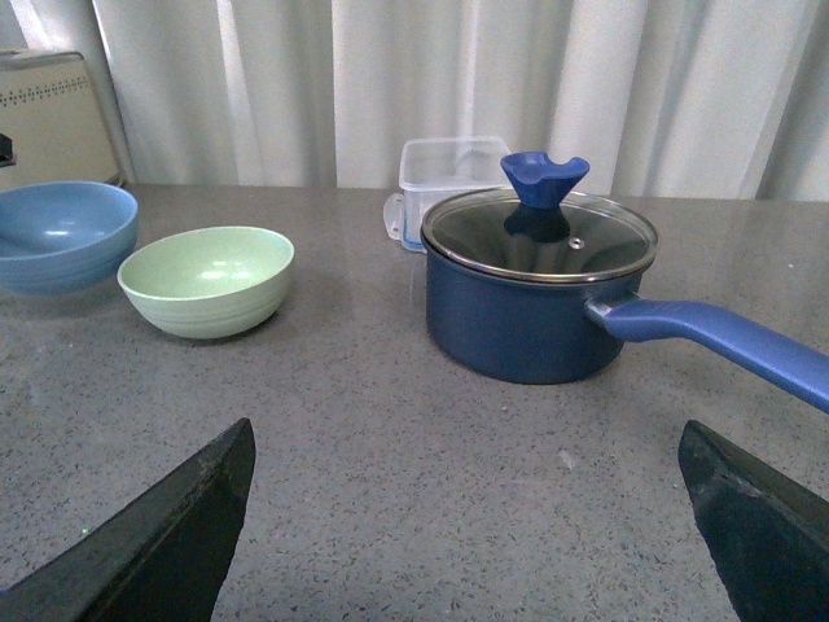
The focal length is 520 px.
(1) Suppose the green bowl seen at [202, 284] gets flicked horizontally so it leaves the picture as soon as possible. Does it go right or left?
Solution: Left
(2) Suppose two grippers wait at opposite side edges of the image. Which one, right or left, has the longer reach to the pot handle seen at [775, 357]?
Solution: Left
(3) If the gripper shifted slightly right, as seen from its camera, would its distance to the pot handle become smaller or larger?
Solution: Smaller
